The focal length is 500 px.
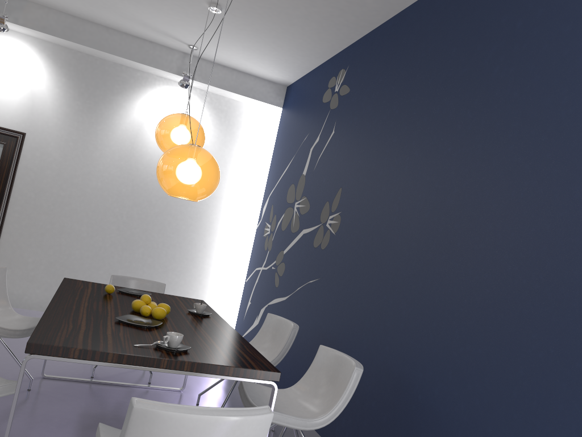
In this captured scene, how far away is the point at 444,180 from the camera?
10.4 ft

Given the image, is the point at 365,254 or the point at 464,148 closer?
the point at 464,148

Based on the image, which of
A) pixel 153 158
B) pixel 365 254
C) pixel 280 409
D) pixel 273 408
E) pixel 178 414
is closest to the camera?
pixel 178 414

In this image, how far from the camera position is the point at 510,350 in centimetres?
240

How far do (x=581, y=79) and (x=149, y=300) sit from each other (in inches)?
106

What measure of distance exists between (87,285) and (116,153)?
2948mm

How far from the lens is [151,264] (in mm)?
6552

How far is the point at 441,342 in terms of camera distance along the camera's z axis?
2.87 m

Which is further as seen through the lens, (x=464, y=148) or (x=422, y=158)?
(x=422, y=158)

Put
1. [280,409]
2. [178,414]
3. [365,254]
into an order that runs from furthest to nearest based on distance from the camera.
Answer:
[365,254]
[280,409]
[178,414]

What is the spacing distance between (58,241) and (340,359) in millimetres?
4423

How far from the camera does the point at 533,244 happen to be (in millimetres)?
2410

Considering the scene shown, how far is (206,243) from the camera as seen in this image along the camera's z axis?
6795 millimetres

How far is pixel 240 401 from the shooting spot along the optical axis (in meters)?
4.34

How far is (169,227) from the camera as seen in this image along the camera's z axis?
6622 mm

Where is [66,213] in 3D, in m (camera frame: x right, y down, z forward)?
(-2.76, -0.06, 6.19)

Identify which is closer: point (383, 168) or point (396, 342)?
point (396, 342)

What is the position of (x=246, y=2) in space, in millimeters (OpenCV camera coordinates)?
(-405, -1985, 4639)

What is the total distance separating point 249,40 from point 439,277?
12.0ft

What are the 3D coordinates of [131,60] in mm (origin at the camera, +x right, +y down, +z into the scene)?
(-1946, -1926, 6131)

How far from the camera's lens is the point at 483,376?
8.28ft

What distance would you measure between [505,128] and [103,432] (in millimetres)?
2461

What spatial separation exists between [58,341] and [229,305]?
482 cm
